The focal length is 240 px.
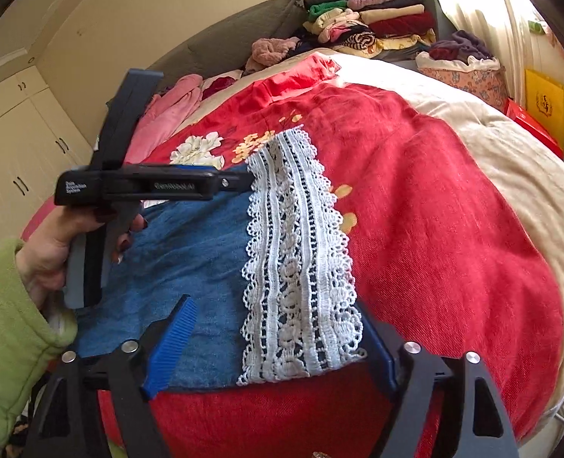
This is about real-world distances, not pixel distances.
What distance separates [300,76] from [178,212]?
1.292 feet

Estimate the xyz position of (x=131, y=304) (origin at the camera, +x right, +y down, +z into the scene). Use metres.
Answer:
(-0.144, 0.071, 0.182)

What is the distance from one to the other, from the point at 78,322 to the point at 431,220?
39.4 cm

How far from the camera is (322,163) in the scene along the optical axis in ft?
0.684

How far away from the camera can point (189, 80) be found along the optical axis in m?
1.415

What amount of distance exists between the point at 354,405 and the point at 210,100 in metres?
1.564

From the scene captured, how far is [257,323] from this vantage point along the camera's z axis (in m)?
0.121

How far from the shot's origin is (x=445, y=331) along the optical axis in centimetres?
8.0

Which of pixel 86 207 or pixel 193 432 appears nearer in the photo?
pixel 193 432

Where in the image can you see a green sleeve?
[2,331]

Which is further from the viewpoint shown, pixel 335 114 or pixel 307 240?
pixel 335 114

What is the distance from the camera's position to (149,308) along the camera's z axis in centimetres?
16.8

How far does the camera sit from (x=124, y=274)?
212 millimetres

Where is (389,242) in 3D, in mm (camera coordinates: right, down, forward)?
(63, 7, 126)

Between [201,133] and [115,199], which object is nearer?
[115,199]

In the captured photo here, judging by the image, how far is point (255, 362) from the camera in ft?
0.349

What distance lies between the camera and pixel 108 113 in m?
0.117

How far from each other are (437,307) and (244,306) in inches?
4.30
